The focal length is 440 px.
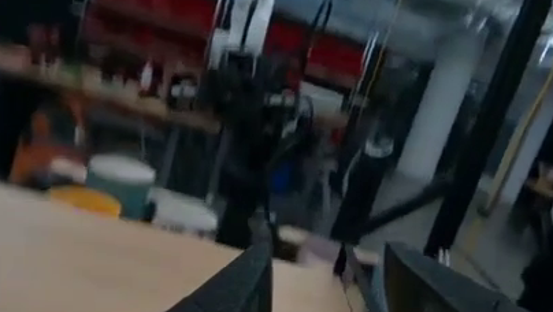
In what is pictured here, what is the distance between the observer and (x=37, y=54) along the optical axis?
9.988 ft

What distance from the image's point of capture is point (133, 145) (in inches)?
137.85

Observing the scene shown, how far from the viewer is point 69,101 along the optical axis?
278.6 cm

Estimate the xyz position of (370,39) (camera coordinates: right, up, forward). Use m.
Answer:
(0.853, 1.056, 4.072)

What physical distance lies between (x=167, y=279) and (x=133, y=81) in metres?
3.335

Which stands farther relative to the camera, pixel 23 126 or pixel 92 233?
pixel 23 126

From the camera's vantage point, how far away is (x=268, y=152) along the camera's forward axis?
740mm

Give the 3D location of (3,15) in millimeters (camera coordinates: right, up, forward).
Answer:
(-2120, 1084, 3594)

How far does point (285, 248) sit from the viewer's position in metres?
0.799

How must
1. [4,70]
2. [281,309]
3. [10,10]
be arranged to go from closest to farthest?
[281,309] → [4,70] → [10,10]

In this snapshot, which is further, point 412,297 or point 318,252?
point 318,252

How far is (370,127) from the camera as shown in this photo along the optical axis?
10.294 ft

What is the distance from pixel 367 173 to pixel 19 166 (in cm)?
199.8

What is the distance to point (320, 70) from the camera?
373.8 cm

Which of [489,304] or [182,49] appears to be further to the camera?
[182,49]

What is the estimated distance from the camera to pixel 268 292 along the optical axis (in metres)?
0.093

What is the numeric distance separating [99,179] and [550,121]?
4.261 m

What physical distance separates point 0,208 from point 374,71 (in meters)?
4.032

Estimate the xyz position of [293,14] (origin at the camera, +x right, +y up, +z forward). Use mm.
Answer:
(152, 1222, 3936)

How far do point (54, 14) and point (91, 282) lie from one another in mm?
3919

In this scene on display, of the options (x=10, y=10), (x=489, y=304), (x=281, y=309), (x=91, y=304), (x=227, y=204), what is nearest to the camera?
(x=489, y=304)

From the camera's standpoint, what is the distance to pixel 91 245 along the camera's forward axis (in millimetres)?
352

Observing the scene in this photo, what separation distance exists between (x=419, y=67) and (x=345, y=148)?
1.465m
